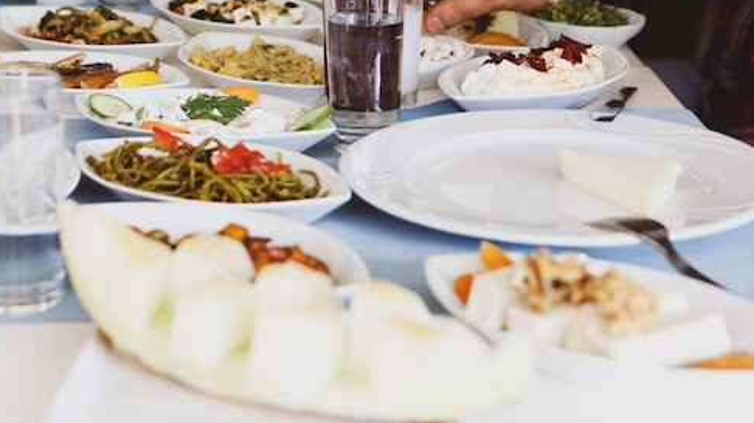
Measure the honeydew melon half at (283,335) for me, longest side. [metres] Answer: ~0.24 metres
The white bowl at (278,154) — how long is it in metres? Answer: ~0.18 metres
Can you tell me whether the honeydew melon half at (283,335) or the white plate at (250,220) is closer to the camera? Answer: The honeydew melon half
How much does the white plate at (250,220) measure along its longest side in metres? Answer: ~0.18 metres
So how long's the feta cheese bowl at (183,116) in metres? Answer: ~0.19 metres
